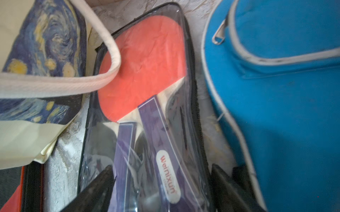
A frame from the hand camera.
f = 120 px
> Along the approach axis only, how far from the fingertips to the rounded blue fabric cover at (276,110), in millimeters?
about 9 mm
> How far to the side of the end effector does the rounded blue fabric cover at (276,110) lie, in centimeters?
right: 7.5 cm
